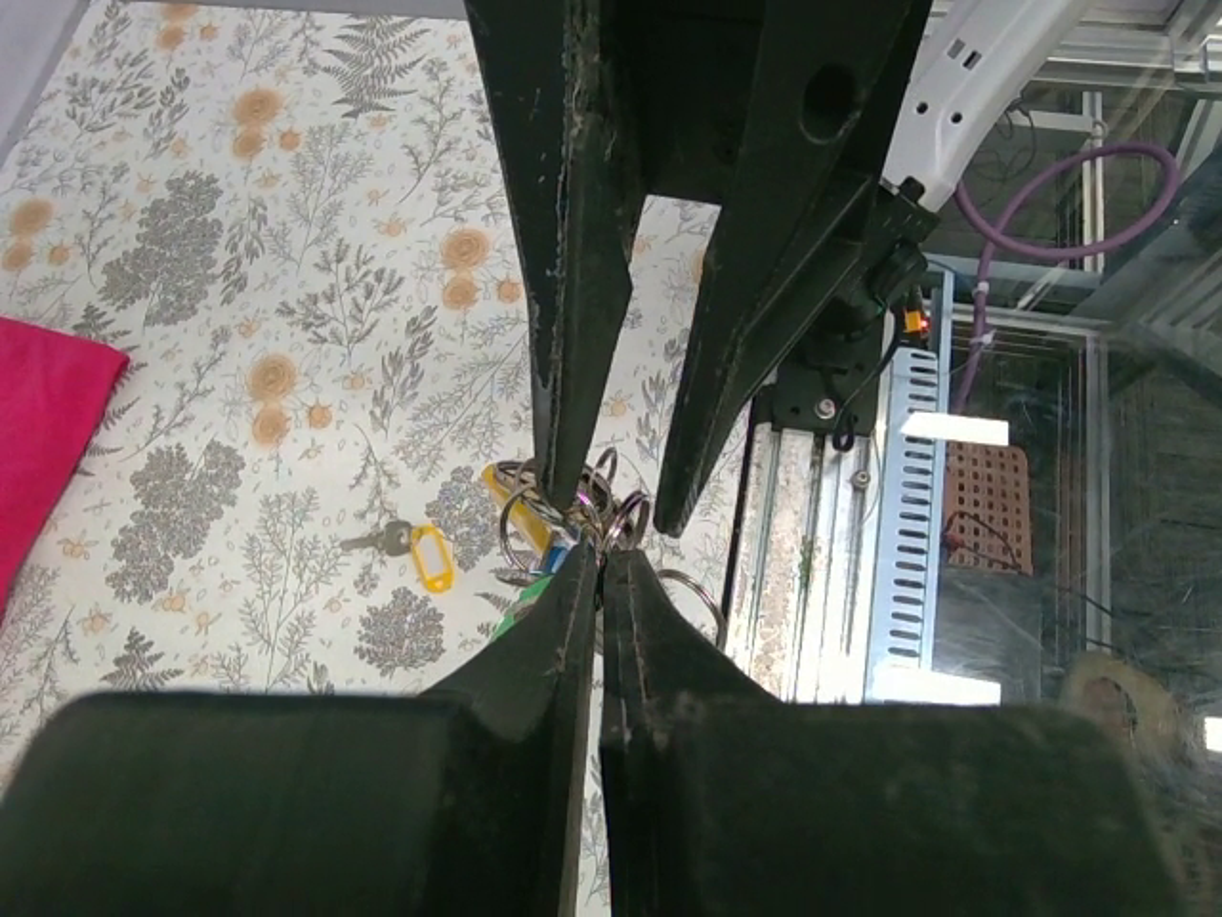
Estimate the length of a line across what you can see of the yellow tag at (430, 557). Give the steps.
Real span ~ 4.9 cm
Edges: (420, 525), (442, 590)
Span in pixels = sqrt((442 - 420)**2 + (590 - 525)**2) = 69 px
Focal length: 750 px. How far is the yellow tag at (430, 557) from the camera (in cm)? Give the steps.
Depth = focal length * real span / span in pixels = 750 * 4.9 / 69 = 53.3 cm
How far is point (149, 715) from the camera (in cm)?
3.3
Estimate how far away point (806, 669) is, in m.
0.469
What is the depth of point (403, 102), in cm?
65.2
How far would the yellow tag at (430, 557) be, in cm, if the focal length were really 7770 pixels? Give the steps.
Depth = focal length * real span / span in pixels = 7770 * 4.9 / 69 = 551.8 cm
